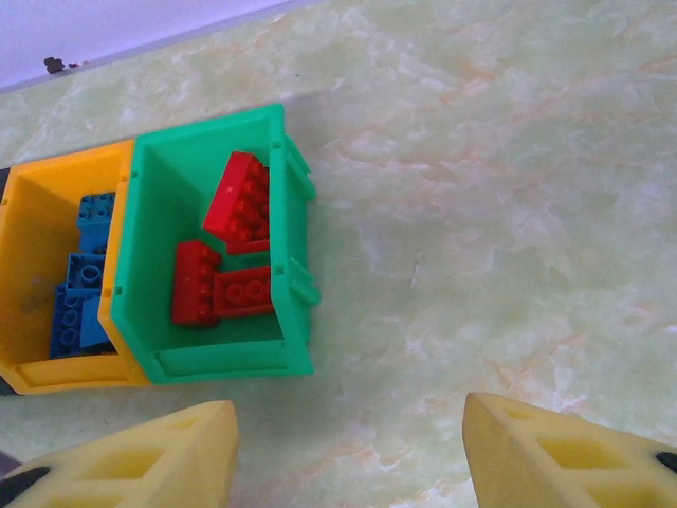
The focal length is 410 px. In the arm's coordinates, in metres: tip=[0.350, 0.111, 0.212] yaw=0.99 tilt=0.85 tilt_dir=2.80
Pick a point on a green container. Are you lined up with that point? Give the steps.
Green container: pixel (180, 161)
Spot straight below the gripper: (427, 418)
Offset right in the picture ≈ -0.171 m
Offset up in the picture ≈ 0.194 m
Picture right, in the arm's axes = (cos(yaw), sin(yaw)) = (cos(0.99), sin(0.99)) = (0.549, 0.836)
Picture up, in the arm's axes = (-sin(yaw), cos(yaw)) = (-0.836, 0.549)
Move = offset right · picture right + offset up · picture up = -0.171 · (0.549, 0.836) + 0.194 · (-0.836, 0.549) = (-0.256, -0.036) m
Goal = tip + move = (0.350, 0.111) + (-0.256, -0.036) = (0.094, 0.075) m
Distance to move = √((-0.256)² + (-0.036)²) = 0.259 m
Lined up (within 0.02 m)? 0.259 ≥ 0.02, so no
